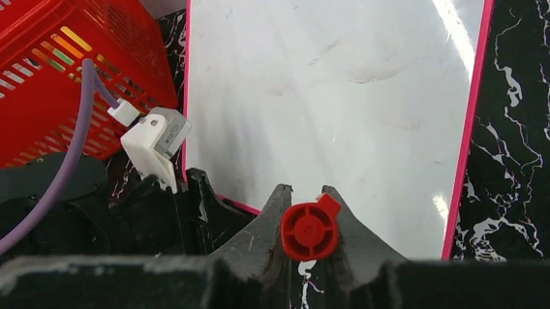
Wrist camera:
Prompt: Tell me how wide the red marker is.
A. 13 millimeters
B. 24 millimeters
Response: A.

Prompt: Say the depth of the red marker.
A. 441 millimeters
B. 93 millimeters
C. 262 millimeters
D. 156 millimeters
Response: B.

